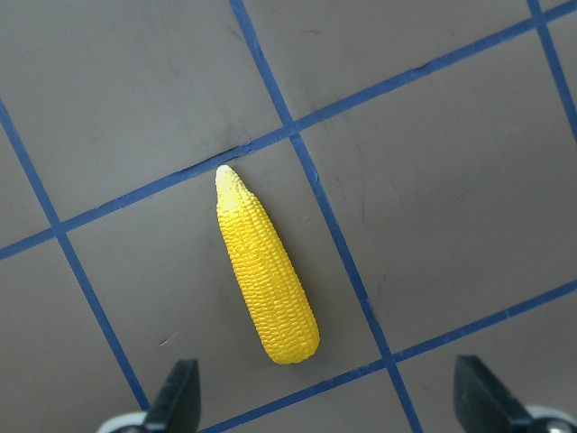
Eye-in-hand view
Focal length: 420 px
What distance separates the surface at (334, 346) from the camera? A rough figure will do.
Somewhere near 0.40 m.
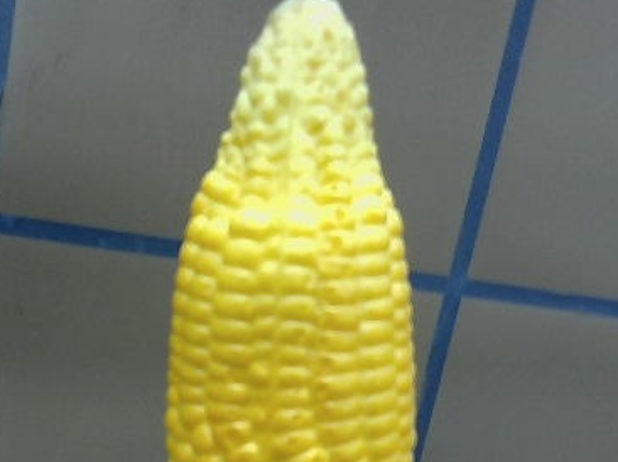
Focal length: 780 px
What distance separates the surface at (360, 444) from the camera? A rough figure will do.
Somewhere near 0.13 m.
